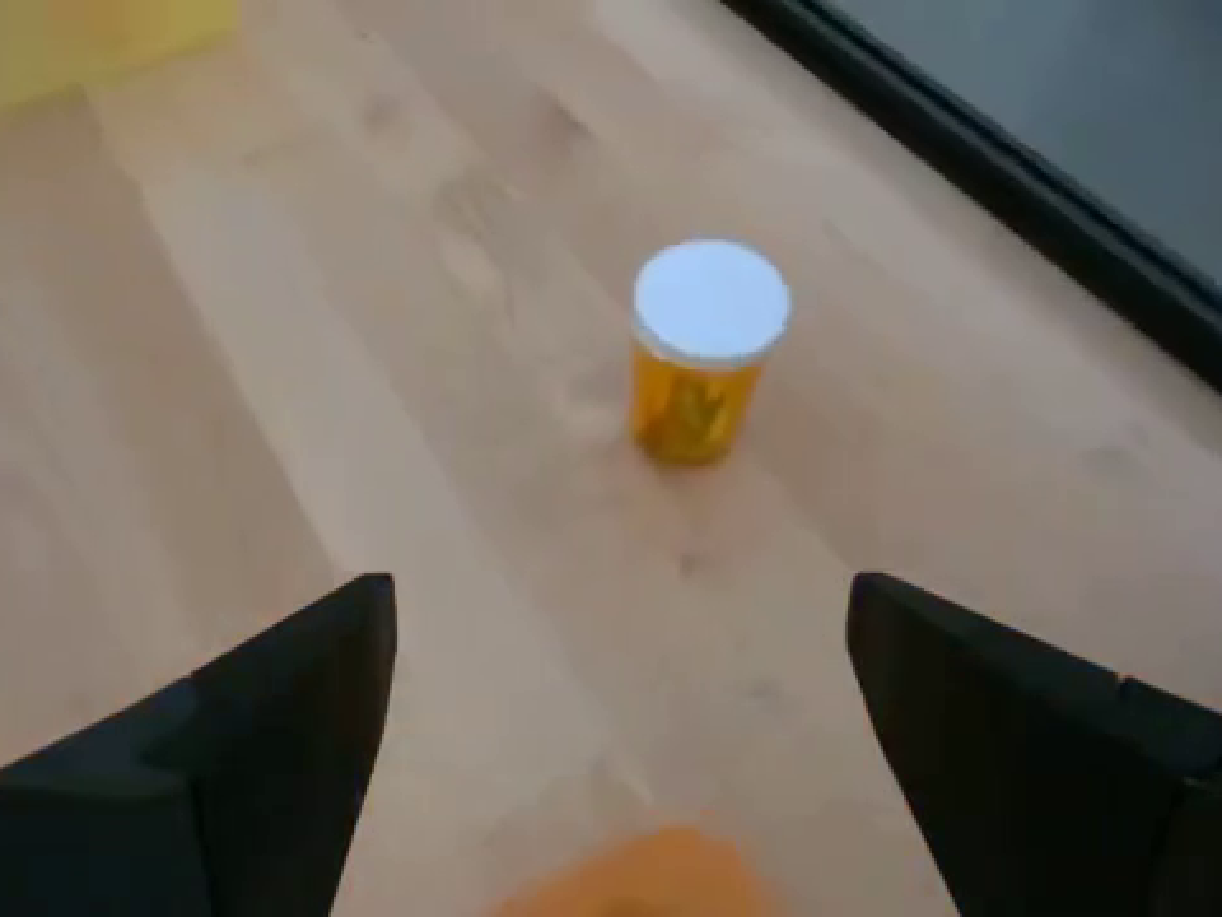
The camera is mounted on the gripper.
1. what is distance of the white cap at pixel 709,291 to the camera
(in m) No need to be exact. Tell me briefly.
The z-distance from the camera to the white cap at pixel 709,291 is 0.24 metres.
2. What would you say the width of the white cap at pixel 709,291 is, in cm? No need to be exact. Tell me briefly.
In reality, the white cap at pixel 709,291 is 4 centimetres wide.
